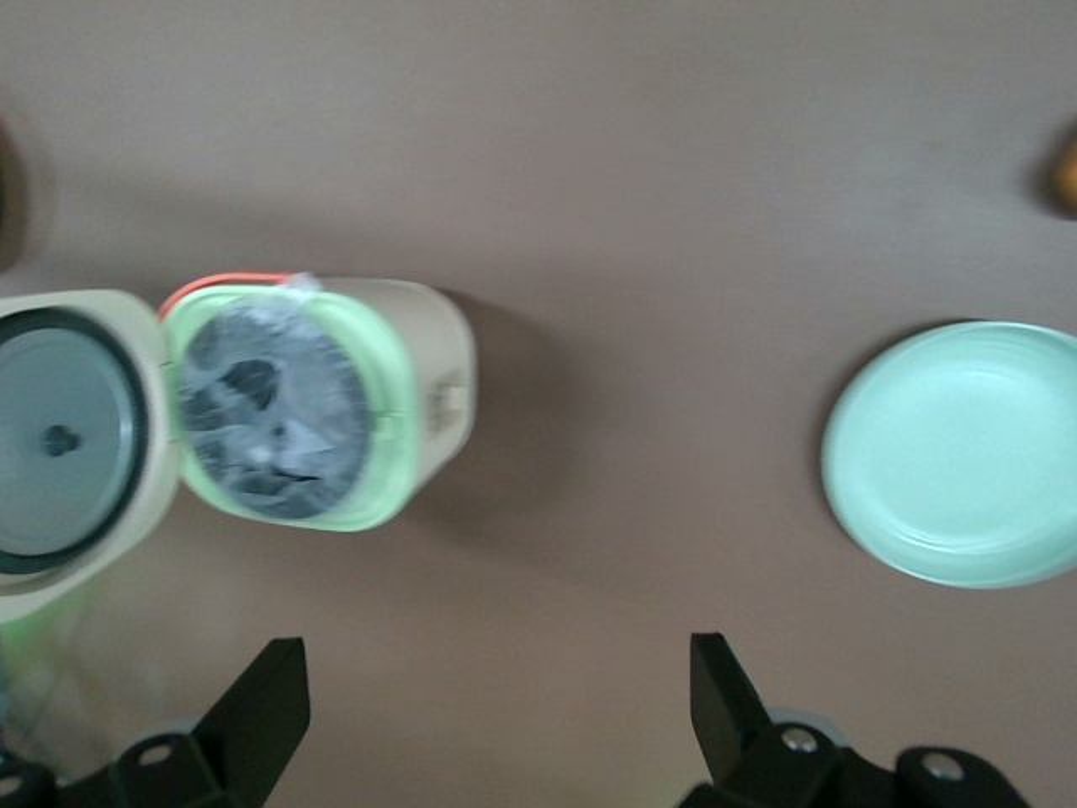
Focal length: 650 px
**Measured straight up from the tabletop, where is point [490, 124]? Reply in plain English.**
Point [490, 124] is 0.000 m above the tabletop.

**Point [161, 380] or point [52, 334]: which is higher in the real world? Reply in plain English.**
The one that's higher is point [52, 334].

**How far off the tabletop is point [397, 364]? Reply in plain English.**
Measured up from the tabletop, point [397, 364] is at 0.166 m.

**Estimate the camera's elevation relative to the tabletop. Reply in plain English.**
The camera is 0.520 m above the tabletop.

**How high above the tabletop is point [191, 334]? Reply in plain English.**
Relative to the tabletop, the height of point [191, 334] is 0.181 m.

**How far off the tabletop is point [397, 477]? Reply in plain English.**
Relative to the tabletop, the height of point [397, 477] is 0.166 m.

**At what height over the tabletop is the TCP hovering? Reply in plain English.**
The fingertips are 0.389 m off the tabletop.

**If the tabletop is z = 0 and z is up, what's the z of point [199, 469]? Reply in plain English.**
Measured up from the tabletop, point [199, 469] is at 0.190 m.

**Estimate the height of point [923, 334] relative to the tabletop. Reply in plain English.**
Point [923, 334] is 0.017 m above the tabletop.

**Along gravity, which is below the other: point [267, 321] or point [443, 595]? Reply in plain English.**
Of point [267, 321] and point [443, 595], point [443, 595] is lower.

